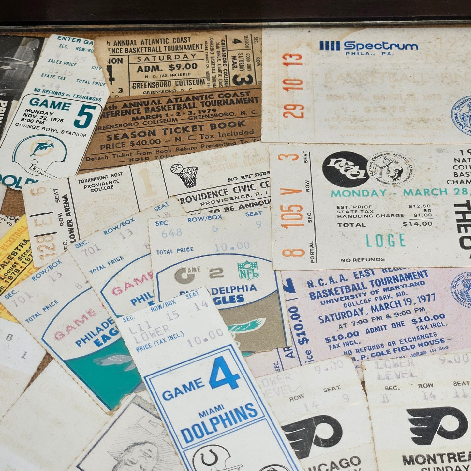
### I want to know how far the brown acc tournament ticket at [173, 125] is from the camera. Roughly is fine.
0.31 m

